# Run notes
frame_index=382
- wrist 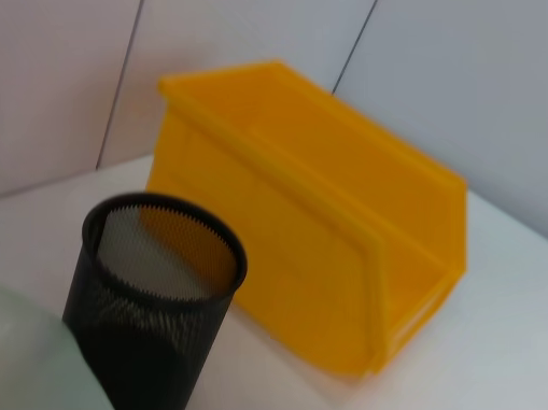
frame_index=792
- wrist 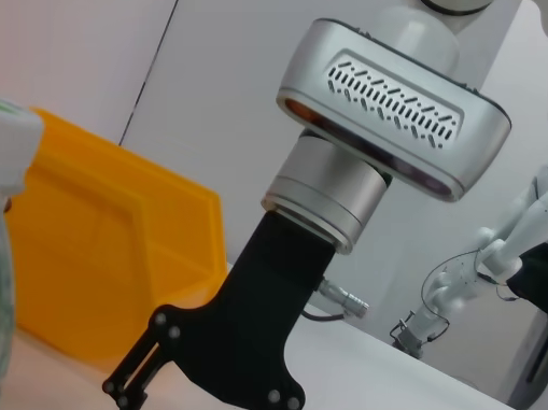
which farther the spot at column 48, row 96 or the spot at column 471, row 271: the spot at column 471, row 271
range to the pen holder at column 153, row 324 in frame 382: 30.3 centimeters
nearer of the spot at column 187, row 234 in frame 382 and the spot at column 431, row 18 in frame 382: the spot at column 187, row 234 in frame 382
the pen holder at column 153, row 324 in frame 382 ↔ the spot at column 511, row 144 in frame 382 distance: 56.9 centimeters
